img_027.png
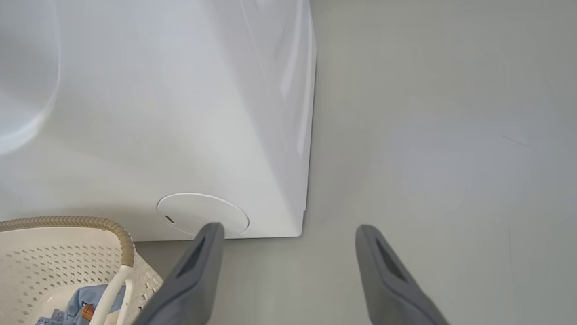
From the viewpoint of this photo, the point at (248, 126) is 25 centimeters away.
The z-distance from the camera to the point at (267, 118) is 28 centimeters.
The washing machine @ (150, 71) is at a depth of 22 centimeters.
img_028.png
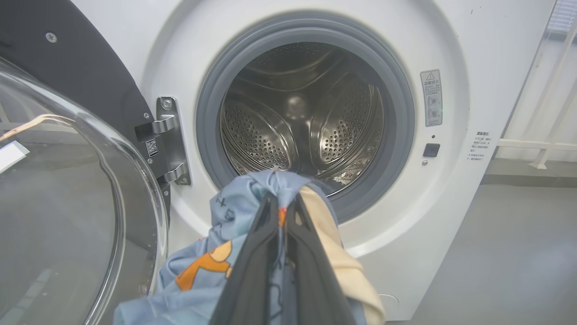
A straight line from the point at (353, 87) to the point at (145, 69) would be 44 centimeters long.
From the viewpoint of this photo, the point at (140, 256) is 21 centimeters away.
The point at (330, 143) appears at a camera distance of 61 centimeters.
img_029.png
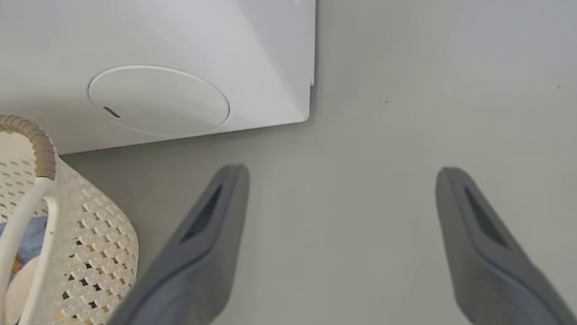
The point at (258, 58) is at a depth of 31 centimeters.
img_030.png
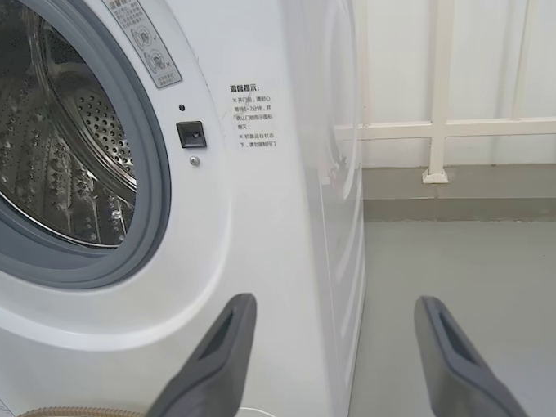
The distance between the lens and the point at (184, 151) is 35 centimeters.
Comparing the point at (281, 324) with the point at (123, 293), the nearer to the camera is the point at (281, 324).
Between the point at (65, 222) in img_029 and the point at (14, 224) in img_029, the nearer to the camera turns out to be the point at (14, 224) in img_029.
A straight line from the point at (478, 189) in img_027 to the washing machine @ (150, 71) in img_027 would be 38 centimeters long.
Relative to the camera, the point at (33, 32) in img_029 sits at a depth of 29 centimeters.
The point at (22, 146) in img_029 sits 35 centimeters from the camera.
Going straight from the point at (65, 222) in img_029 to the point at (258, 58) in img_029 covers 16 centimeters.
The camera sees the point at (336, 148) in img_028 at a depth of 62 centimeters.
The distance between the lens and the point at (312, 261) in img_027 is 39 centimeters.
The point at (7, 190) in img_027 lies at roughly 36 centimeters from the camera.
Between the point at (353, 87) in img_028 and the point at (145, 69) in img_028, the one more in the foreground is the point at (145, 69) in img_028.
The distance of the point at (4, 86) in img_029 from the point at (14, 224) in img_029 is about 13 centimeters.
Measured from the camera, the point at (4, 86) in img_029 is 35 centimeters away.
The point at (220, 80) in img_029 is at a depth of 34 centimeters.
